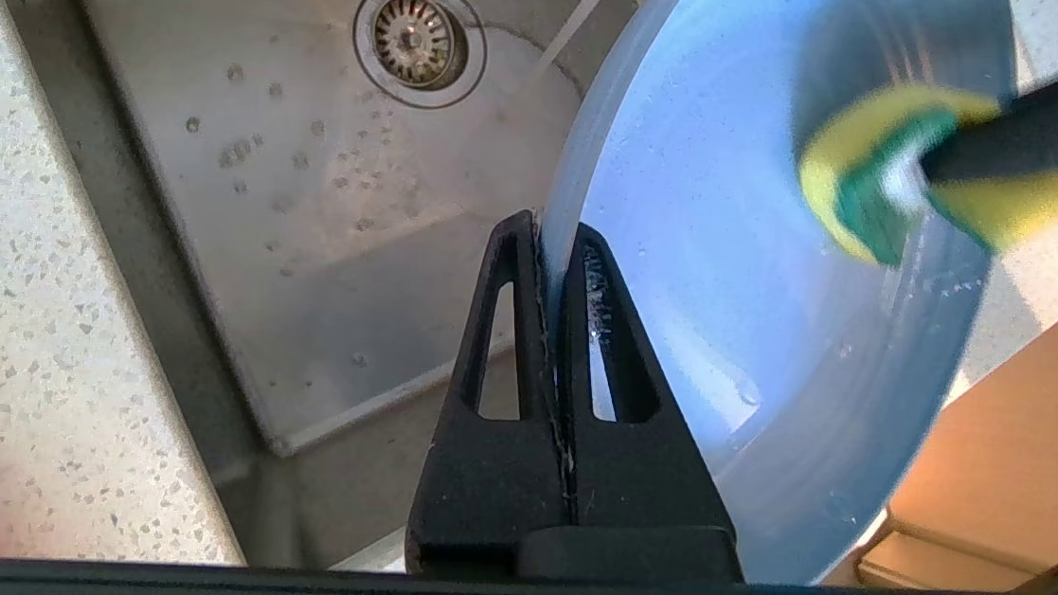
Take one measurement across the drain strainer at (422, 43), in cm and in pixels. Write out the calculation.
True size ≈ 11.7 cm
Opposite edges: (362, 1), (476, 81)
Apparent size = √((476 - 362)² + (81 - 1)²) = 139 px
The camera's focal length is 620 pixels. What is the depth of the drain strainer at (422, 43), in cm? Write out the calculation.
Depth = focal length · true size / apparent size = 620 · 11.7 / 139 = 52.2 cm
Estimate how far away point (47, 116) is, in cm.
24.0
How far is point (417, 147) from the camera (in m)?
0.522
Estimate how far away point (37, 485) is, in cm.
22.7
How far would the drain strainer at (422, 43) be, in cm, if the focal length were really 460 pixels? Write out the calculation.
Depth = focal length · true size / apparent size = 460 · 11.7 / 139 = 38.7 cm
